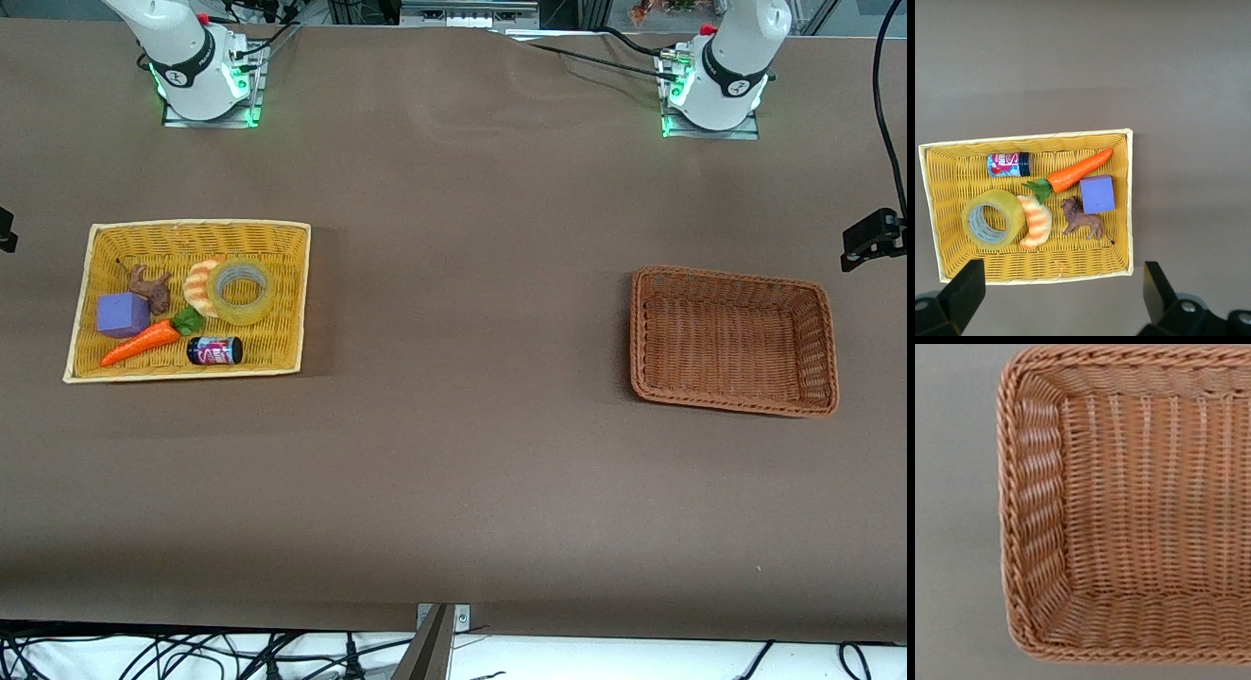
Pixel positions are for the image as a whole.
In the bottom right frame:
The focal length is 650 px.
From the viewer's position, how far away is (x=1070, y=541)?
0.56 meters

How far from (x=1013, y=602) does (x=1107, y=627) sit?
78 mm

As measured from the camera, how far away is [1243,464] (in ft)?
1.71

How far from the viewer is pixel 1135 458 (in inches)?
21.11

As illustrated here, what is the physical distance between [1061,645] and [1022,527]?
99 mm

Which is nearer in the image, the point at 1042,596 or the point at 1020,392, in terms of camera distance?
the point at 1020,392

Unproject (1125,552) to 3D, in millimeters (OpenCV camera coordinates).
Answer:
(37, 34, 556)

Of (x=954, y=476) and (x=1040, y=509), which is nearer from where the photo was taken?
(x=1040, y=509)

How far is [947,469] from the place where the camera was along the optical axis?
0.57 metres

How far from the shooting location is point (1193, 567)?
21.62 inches

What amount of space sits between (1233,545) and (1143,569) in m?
0.08

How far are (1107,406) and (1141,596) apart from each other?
16.5 centimetres

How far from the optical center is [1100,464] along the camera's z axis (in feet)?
1.78

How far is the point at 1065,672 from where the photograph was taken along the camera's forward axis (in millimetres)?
592

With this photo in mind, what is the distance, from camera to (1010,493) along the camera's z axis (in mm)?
501

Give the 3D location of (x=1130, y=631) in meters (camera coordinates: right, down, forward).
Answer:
(0.040, 0.096, 0.533)
